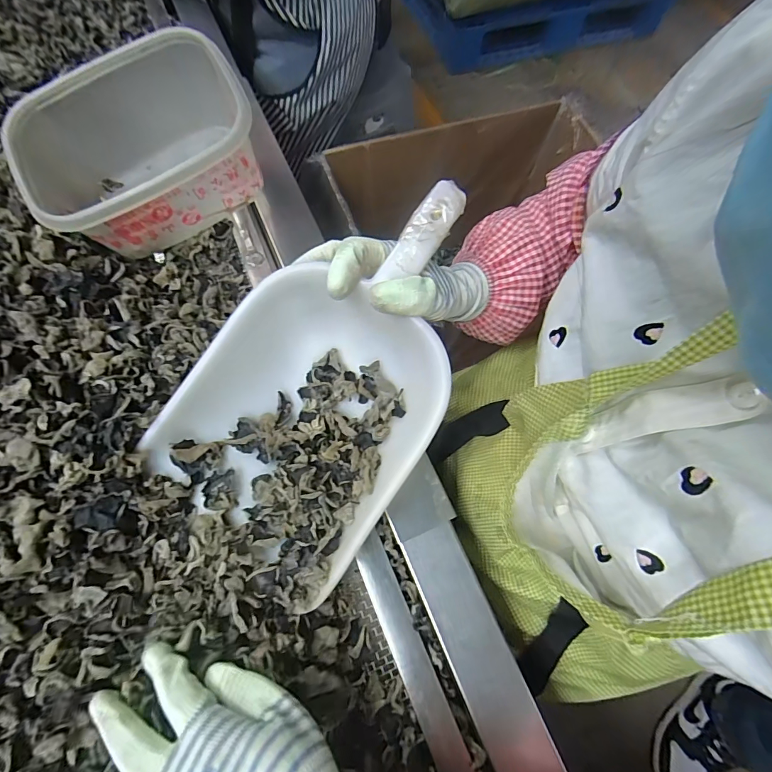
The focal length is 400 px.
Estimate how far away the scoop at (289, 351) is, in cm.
30.4
